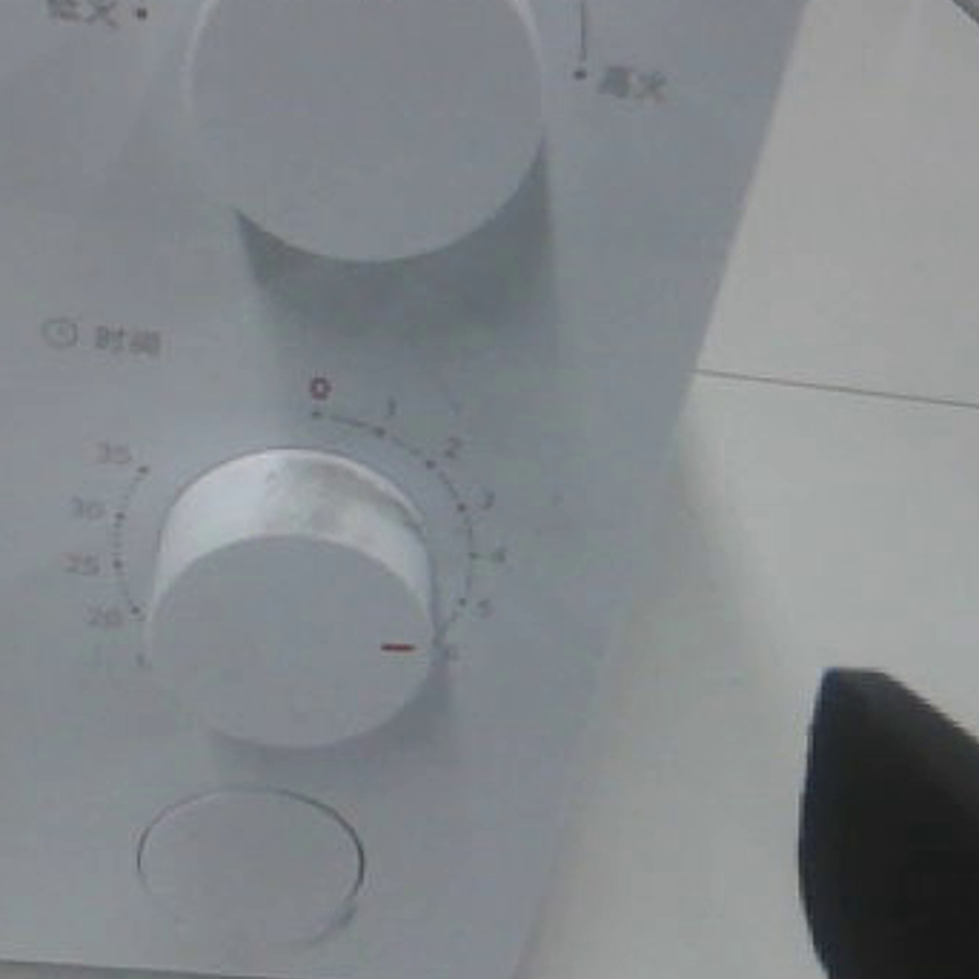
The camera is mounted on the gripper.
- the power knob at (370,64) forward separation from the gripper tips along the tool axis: 0.042m
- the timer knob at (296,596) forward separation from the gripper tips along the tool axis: 0.053m
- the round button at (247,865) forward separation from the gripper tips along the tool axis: 0.079m
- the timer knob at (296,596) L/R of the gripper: left
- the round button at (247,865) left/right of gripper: left
